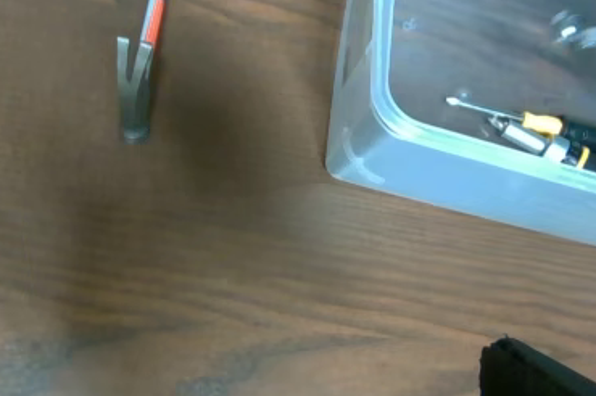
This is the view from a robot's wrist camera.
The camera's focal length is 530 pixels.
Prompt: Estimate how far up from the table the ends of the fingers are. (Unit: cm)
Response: The tips are 17.4 cm up.

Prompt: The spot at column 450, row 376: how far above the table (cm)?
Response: Its height is 0.0 cm.

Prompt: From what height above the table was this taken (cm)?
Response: It's 27.4 cm up.

